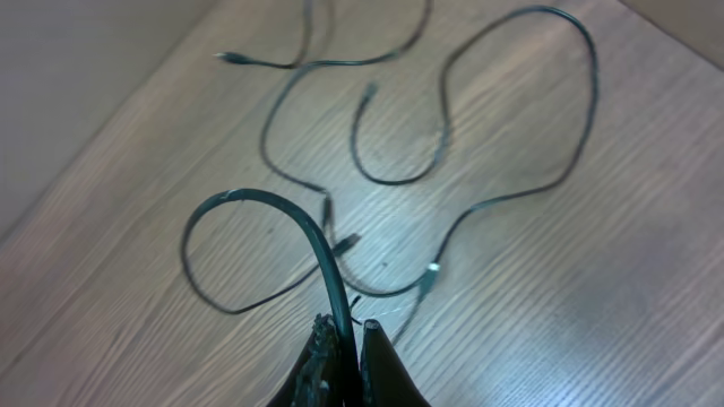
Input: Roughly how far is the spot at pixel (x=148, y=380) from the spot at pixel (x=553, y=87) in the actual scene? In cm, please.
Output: 65.8 cm.
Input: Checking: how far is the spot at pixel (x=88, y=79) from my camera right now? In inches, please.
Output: 19.8 in.
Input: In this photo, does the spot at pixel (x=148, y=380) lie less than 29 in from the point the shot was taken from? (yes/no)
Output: Yes.
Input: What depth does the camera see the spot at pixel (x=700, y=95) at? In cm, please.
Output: 40.9 cm.
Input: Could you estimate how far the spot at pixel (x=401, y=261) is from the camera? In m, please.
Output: 0.455 m.
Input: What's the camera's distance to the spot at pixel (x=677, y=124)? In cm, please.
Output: 41.1 cm.
